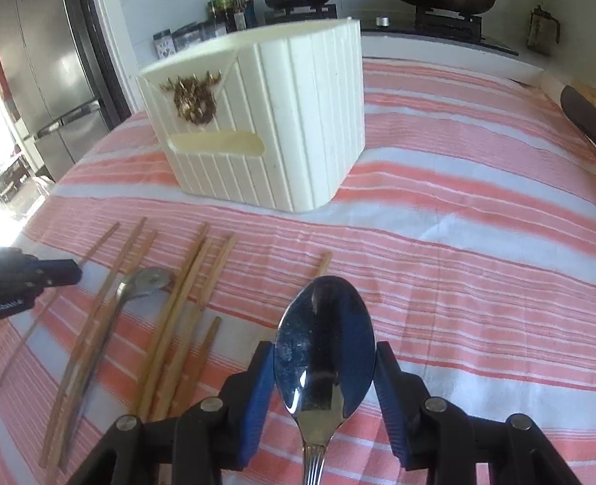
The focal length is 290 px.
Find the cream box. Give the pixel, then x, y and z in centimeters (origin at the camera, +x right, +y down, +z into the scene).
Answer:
(271, 131), at (-1.7, -6.7, 16.9)

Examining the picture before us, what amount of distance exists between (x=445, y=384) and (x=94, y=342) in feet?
0.749

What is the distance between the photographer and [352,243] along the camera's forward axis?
0.622 feet

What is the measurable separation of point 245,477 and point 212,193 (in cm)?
21.1

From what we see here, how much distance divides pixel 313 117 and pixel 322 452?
17.2 centimetres

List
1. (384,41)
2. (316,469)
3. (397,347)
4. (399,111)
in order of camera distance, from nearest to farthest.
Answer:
(316,469) < (397,347) < (399,111) < (384,41)

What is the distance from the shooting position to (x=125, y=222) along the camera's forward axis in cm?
25.5

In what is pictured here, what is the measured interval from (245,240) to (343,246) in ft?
0.228

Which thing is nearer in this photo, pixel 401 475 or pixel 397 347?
pixel 401 475

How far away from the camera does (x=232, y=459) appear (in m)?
0.058

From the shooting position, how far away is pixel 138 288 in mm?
178

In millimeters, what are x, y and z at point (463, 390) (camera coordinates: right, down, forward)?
(81, 71, 114)

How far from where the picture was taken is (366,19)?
59.9 centimetres

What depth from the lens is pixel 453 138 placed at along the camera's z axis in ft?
0.840

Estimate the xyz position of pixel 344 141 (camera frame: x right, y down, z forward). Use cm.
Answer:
(3.4, -7.7, 21.2)

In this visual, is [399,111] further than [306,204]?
Yes

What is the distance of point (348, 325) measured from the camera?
0.109m

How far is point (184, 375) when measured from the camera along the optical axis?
0.145 m
